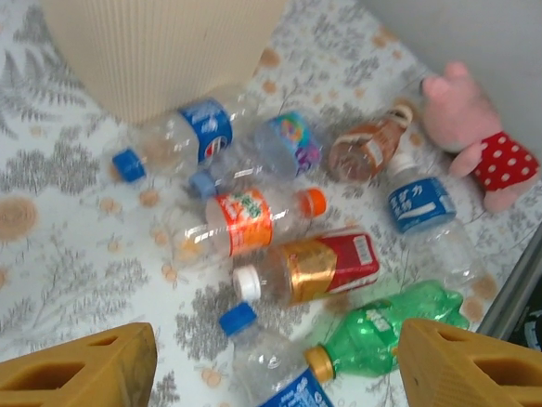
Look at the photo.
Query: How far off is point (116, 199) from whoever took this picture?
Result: roughly 34.8 cm
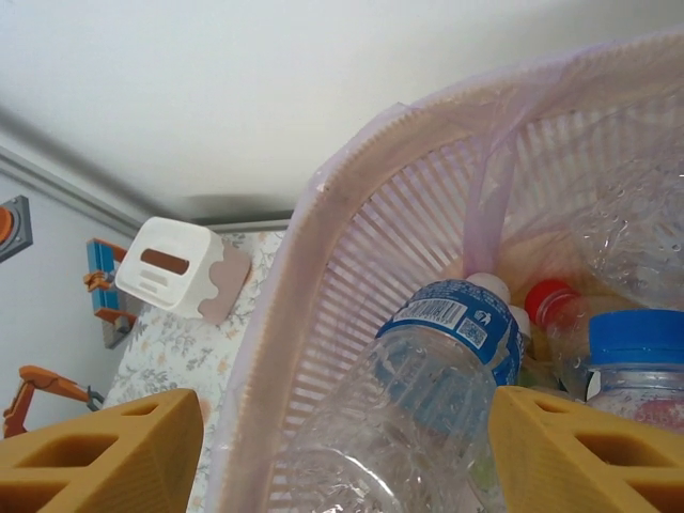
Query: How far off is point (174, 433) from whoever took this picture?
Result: roughly 8.1 cm
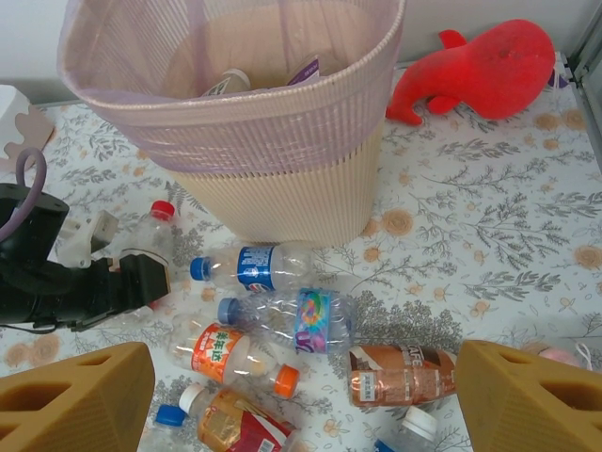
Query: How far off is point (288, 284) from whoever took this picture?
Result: roughly 44.0 cm
